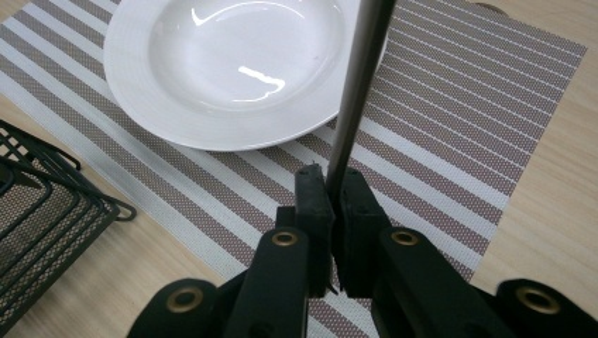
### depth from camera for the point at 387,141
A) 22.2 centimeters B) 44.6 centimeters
A

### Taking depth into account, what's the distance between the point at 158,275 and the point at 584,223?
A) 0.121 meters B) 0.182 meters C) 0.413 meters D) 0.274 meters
D

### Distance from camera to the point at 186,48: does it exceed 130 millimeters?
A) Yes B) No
A

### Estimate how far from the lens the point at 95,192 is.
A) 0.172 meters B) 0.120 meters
A

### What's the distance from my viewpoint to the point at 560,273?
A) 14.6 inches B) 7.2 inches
B

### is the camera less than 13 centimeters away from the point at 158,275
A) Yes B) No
B

